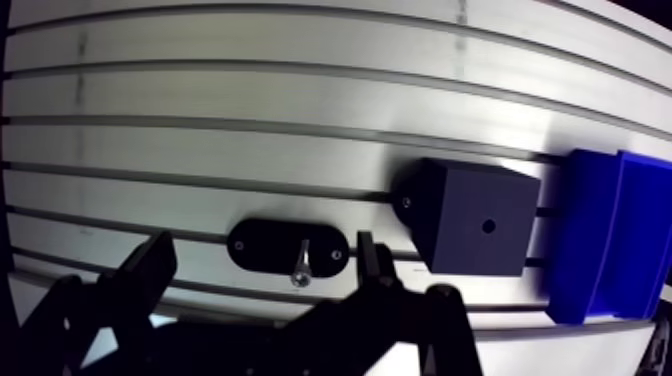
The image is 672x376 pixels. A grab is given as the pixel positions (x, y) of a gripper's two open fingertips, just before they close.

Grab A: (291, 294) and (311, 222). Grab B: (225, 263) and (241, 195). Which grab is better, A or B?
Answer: A

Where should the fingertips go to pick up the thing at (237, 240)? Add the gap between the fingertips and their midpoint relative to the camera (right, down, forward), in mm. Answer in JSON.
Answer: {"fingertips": [[283, 292], [298, 220]], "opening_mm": 63, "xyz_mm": [-33, 47, 302]}

